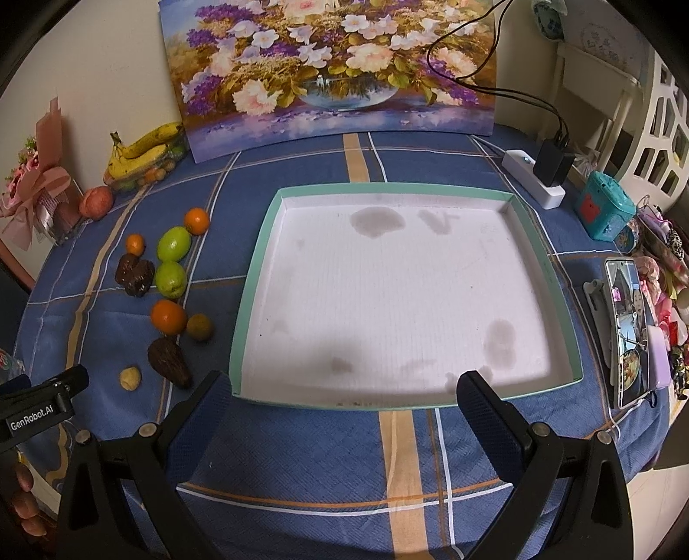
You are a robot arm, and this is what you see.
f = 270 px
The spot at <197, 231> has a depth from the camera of 0.29 m.
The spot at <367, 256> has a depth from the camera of 0.26 m.
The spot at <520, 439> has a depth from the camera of 0.05 m.
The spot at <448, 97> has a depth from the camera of 0.37 m.
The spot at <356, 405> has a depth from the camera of 0.18 m.
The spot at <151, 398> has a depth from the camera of 0.19 m.
